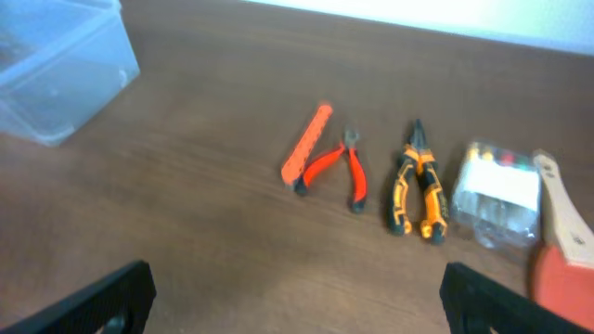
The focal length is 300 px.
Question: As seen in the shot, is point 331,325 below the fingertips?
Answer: yes

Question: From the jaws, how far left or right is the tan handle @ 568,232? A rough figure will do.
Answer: right by 10 inches

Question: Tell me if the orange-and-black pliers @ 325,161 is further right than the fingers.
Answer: yes

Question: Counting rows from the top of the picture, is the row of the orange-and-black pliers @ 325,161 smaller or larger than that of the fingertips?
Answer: smaller

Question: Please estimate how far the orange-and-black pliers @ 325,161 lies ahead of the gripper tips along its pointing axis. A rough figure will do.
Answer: about 9 inches

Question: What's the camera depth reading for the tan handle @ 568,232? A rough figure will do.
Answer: about 11 inches

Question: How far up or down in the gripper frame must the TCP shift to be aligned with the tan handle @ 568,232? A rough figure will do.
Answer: down by 4 inches

